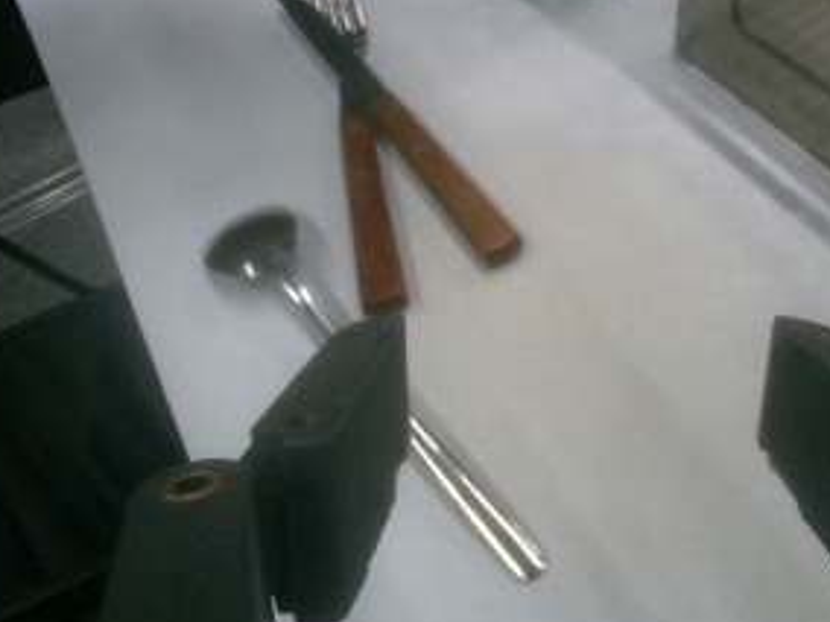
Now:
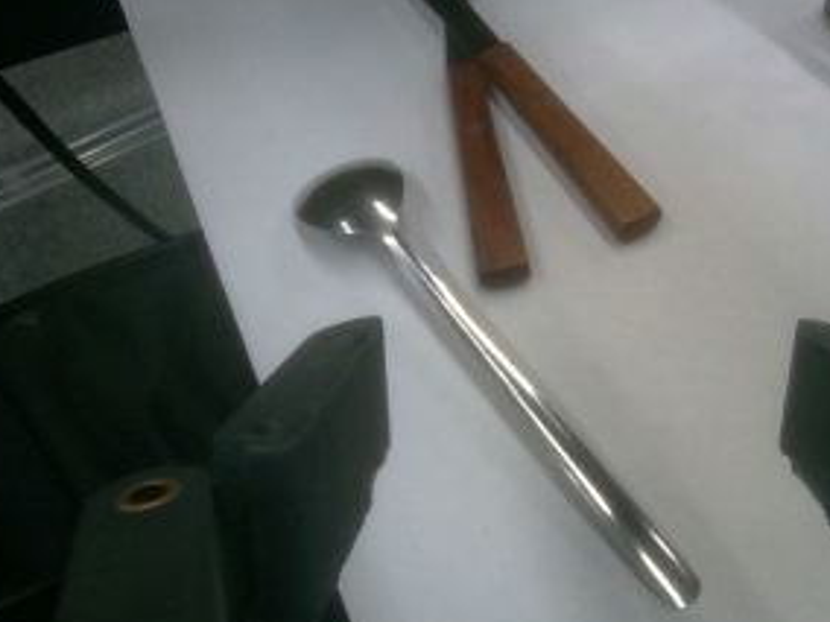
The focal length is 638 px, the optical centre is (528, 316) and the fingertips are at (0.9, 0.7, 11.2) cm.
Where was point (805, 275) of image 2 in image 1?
[648, 287]
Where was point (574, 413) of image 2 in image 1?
[445, 422]
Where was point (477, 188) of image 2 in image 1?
[363, 228]
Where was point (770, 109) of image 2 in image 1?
[624, 140]
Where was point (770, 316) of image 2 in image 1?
[617, 325]
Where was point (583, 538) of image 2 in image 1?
[445, 526]
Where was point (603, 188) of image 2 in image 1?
[471, 221]
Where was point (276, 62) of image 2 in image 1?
[186, 120]
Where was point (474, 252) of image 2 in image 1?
[360, 286]
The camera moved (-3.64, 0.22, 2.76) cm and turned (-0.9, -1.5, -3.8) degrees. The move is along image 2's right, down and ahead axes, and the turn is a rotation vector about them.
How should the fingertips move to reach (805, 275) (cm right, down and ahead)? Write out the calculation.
Match in image 1: (648, 287)
Lens distortion: small
Without the rotation = (648, 287) rotated by (0.9, 1.5, 3.8) degrees = (667, 285)
Parallax in x = 667 − 805 = -138 px
Pixels from centre = 667 − 528 = 139 px
Depth = (focal length × move right − pixels from centre × move ahead) / parallax = (638 × (-3.64) − 139 × 2.76) / (-138) = (-2322.32 − 383.64) / (-138) = -2705.96 / (-138) = 19.6 cm
Right of the camera = (x − centre x) × depth / focal length = (805 − 528) × 19.6 / 638 = 8.5 cm
Down from the camera = (y − centre y) × depth / focal length = (275 − 316) × 19.6 / 638 = -1.3 cm
From the fingertips = (right, down, depth) − fingertips = (8.5, -1.3, 19.6) − (0.9, 0.7, 11.2) = (7.6, -2.0, 8.4) cm
Between the fingers? no
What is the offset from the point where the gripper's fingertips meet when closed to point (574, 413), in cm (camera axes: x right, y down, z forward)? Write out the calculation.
Match in image 1: (445, 422)
Lens distortion: small
Without the rotation = (445, 422) rotated by (0.9, 1.5, 3.8) degrees = (456, 406)
Parallax in x = 456 − 574 = -118 px
Pixels from centre = 456 − 528 = -72 px
Depth = (focal length × move right − pixels from centre × move ahead) / parallax = (638 × (-3.64) − (-72) × 2.76) / (-118) = (-2322.32 − (-198.72)) / (-118) = -2123.6 / (-118) = 18.0 cm
Right of the camera = (x − centre x) × depth / focal length = (574 − 528) × 18.0 / 638 = 1.3 cm
Down from the camera = (y − centre y) × depth / focal length = (413 − 316) × 18.0 / 638 = 2.7 cm
From the fingertips = (right, down, depth) − fingertips = (1.3, 2.7, 18.0) − (0.9, 0.7, 11.2) = (0.4, 2.0, 6.8) cm
Between the fingers? no
